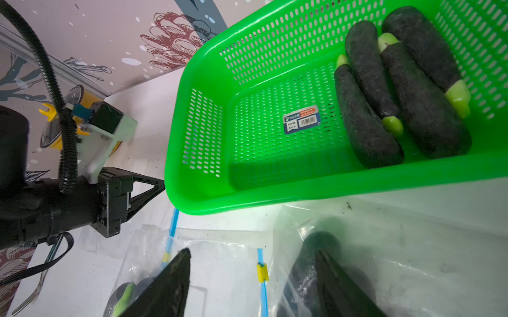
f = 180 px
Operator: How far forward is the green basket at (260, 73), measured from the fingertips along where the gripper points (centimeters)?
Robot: 29.0 cm
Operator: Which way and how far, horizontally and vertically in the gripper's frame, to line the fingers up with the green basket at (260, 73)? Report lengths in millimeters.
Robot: Right by 11 mm and up by 70 mm
